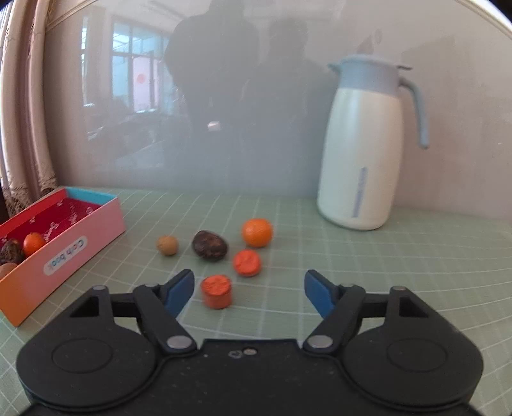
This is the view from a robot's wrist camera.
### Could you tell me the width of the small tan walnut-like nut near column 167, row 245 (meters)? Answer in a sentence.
Edge to edge, the small tan walnut-like nut near column 167, row 245 spans 0.03m.

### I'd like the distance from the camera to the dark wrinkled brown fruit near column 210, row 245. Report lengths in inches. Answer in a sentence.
Looking through the camera, the dark wrinkled brown fruit near column 210, row 245 is about 11in away.

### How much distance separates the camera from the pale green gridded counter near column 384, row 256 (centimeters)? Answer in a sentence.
The pale green gridded counter near column 384, row 256 sits 30cm from the camera.

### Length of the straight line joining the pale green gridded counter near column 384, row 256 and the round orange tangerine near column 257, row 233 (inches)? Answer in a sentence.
The distance of the pale green gridded counter near column 384, row 256 from the round orange tangerine near column 257, row 233 is about 7in.

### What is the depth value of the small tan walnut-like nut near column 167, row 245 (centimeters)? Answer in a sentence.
The small tan walnut-like nut near column 167, row 245 is at a depth of 29cm.

